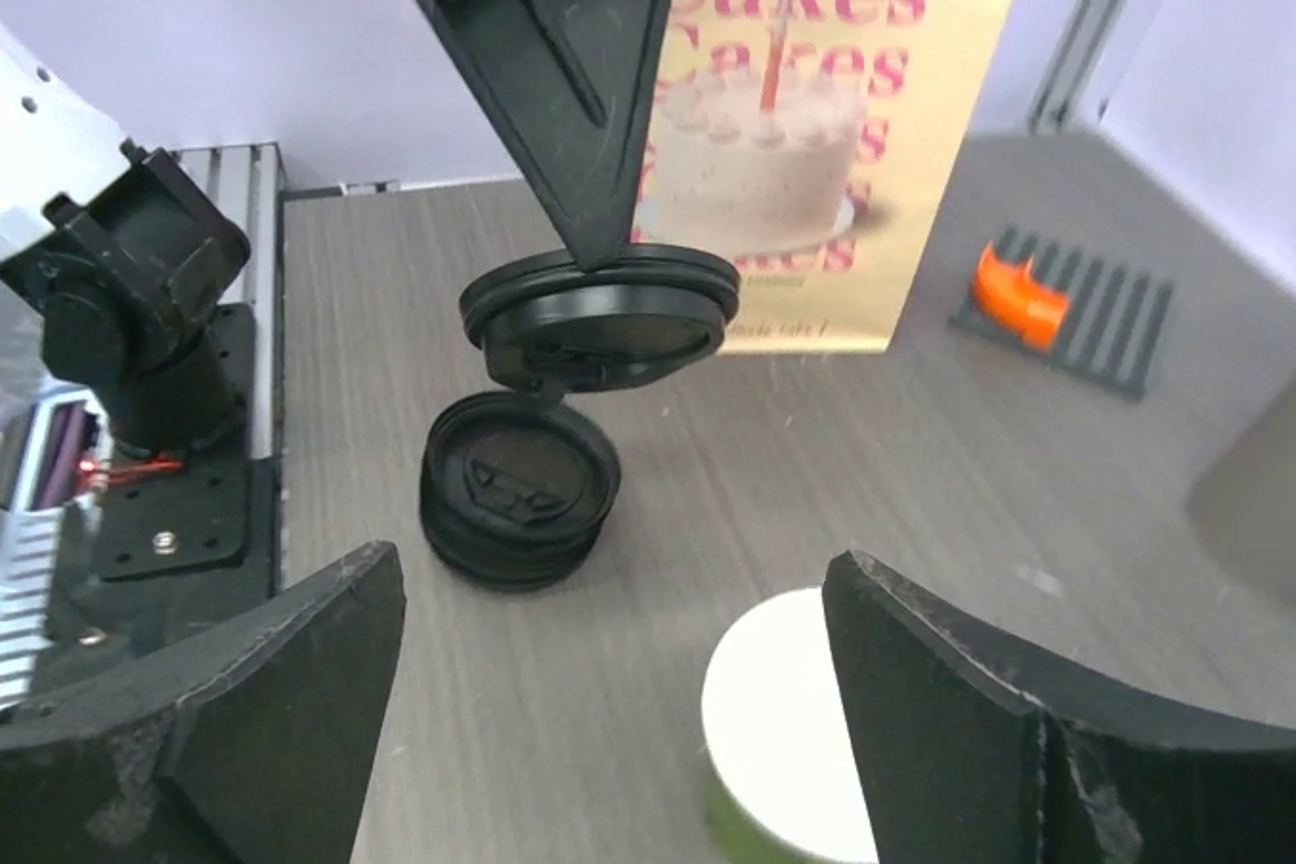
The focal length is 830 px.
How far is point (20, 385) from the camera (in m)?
0.475
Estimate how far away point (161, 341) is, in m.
0.361
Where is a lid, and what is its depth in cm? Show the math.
Pixel: (522, 467)
Edges: (423, 470), (605, 515)
Apparent size = sqrt((605 - 423)^2 + (515 - 470)^2) = 187 px
Actual size: about 8.7 cm
Depth = focal length * actual size / apparent size = 830 * 8.7 / 187 = 38.6 cm
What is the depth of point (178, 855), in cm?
7.6
